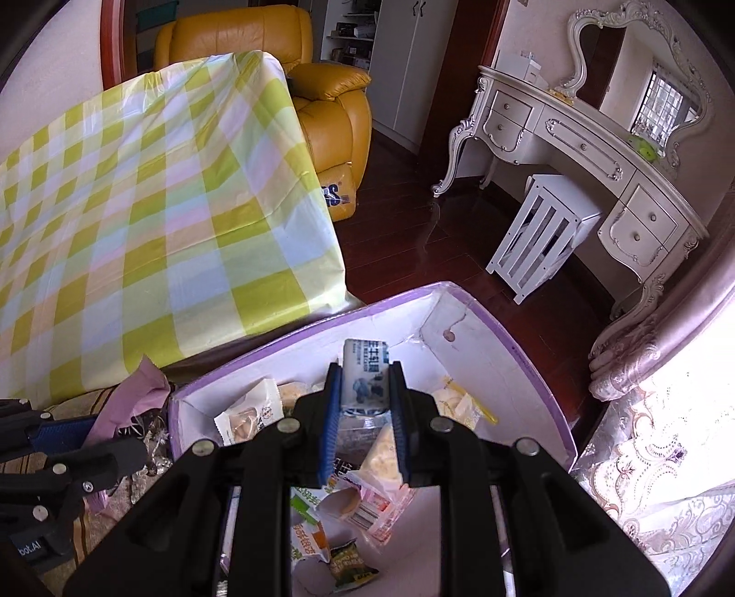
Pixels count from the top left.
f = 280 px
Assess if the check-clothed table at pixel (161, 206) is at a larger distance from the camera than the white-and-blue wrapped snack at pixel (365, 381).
Yes

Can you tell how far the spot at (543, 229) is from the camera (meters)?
0.874

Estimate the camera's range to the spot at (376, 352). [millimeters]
118

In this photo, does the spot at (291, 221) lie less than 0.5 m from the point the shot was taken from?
Yes

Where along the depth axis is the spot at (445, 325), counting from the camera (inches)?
13.2

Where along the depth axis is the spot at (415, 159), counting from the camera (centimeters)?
178.6

